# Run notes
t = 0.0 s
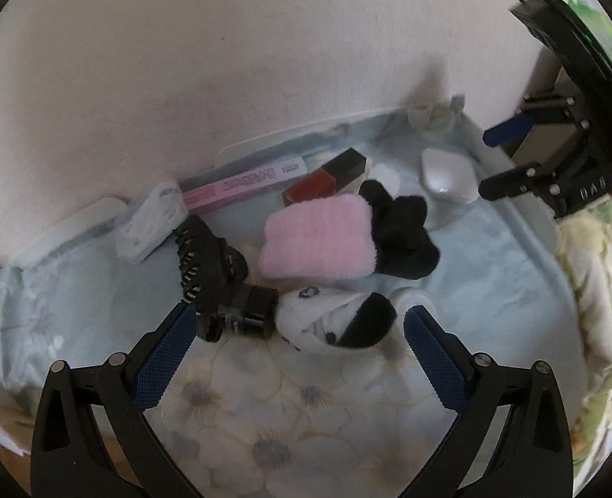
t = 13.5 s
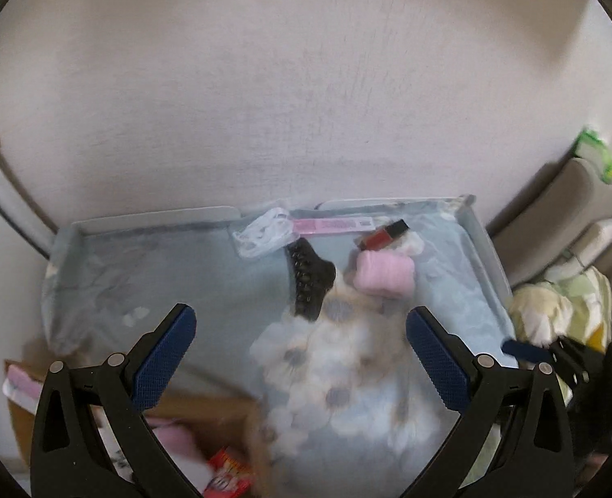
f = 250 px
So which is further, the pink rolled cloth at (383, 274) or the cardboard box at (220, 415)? the pink rolled cloth
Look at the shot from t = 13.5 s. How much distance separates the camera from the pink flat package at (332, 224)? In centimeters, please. 34.6cm
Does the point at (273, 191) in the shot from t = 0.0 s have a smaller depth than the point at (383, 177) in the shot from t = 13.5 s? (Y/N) Y
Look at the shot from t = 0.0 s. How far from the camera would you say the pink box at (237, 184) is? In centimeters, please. 21.4cm
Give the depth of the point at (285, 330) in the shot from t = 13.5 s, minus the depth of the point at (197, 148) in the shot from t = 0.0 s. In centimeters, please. 8.5cm
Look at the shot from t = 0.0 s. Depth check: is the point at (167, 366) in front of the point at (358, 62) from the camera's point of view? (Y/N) Y
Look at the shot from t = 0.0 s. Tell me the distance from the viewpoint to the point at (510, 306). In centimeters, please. 15.9cm
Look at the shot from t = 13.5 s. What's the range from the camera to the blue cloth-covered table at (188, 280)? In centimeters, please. 29.6cm
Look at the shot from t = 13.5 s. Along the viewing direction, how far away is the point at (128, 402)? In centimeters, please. 4.5cm
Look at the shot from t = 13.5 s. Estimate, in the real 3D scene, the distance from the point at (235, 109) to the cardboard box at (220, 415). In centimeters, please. 26.0cm
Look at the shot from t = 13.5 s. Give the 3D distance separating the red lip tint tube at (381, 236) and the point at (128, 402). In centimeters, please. 33.7cm
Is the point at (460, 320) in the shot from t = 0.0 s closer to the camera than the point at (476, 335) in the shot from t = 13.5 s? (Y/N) Y
